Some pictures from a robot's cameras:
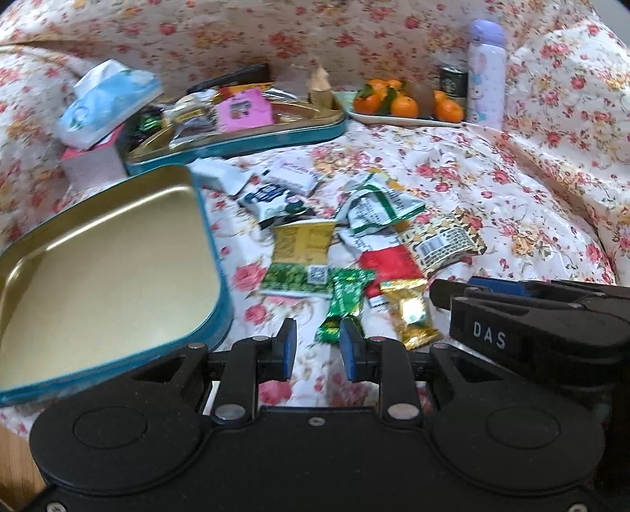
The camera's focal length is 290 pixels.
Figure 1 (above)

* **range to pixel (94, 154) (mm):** 282
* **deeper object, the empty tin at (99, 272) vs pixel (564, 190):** pixel (564, 190)
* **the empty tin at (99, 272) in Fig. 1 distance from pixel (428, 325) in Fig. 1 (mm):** 292
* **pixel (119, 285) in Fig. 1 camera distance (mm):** 219
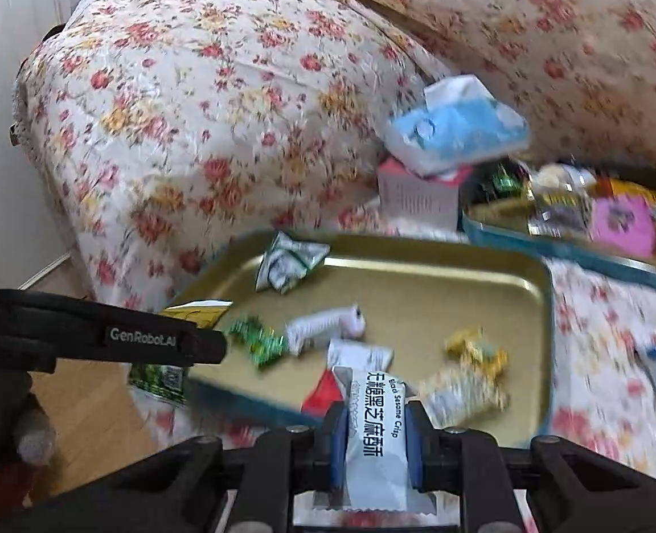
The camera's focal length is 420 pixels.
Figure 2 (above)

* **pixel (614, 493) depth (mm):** 53
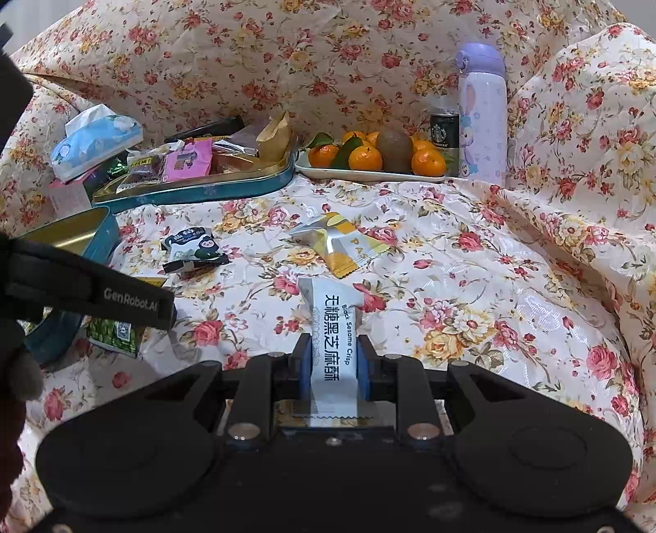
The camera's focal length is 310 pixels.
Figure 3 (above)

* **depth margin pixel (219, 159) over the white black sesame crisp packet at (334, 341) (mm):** 215
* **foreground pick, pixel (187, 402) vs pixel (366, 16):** pixel (187, 402)
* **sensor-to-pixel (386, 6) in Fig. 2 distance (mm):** 485
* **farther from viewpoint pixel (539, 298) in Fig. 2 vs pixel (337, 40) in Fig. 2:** pixel (337, 40) in Fig. 2
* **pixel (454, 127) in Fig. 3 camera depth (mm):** 351
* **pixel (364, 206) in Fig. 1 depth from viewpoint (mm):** 231
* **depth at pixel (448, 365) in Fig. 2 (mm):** 295
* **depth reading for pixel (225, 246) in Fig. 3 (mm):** 256
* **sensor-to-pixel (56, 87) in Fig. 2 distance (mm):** 370
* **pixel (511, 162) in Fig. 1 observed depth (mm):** 329
